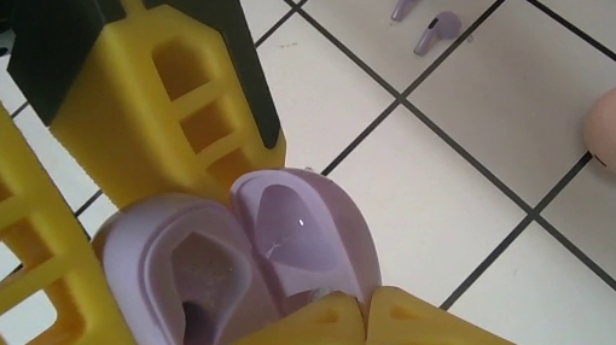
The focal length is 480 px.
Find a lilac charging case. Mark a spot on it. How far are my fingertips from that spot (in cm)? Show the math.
Where the fingertips would meet: at (366, 318), depth: about 9.3 cm
Lilac charging case: at (202, 273), depth: about 8.0 cm
Ahead = object depth - fingertip depth = 8.0 - 9.3 = -1.3 cm
Right of the fingertips: about -2.8 cm
Down from the fingertips: about -1.2 cm
Distance = sqrt(ahead^2 + right^2 + down^2) = sqrt((-1.3)^2 + (-2.8)^2 + (-1.2)^2) = 3.3 cm
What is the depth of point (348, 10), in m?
0.314
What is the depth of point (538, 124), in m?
0.268
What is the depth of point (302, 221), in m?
0.085
